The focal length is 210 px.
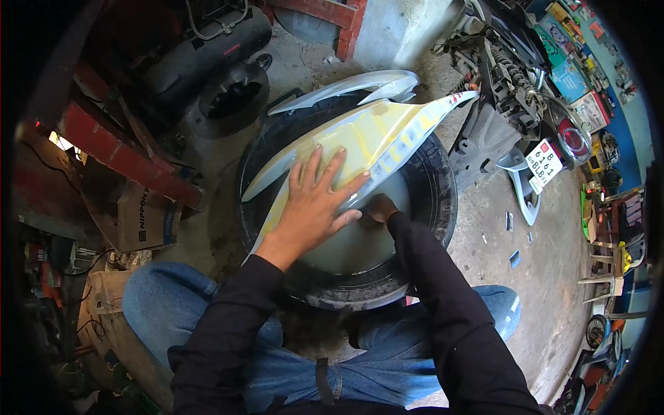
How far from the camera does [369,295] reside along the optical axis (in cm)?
40.1

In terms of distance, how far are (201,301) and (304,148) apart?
300mm

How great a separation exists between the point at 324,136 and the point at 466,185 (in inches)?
19.57

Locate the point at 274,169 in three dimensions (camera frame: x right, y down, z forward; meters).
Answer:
(-0.106, -0.077, 0.352)

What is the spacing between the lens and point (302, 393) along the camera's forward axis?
279 millimetres

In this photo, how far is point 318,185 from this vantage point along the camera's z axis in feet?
1.009

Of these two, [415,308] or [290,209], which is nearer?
[290,209]

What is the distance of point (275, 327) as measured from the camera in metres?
0.462

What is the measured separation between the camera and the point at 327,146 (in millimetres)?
339

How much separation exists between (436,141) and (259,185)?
0.393 meters

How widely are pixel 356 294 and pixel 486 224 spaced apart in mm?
661

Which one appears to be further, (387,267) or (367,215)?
(367,215)

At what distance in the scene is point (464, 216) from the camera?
0.706 meters

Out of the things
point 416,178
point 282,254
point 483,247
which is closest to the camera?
point 282,254

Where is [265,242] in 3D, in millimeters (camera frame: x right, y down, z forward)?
(-96, 38, 279)

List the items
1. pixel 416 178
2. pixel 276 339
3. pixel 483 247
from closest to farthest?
pixel 276 339 < pixel 416 178 < pixel 483 247

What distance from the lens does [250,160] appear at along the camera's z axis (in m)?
0.399

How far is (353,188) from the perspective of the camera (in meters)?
0.320

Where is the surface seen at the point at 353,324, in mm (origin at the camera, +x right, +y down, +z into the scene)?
(53, 334, 581)

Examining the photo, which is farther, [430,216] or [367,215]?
[367,215]

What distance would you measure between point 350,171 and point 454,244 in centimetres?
55.8

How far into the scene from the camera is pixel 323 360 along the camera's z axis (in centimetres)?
35.0

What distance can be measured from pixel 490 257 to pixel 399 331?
0.561 meters
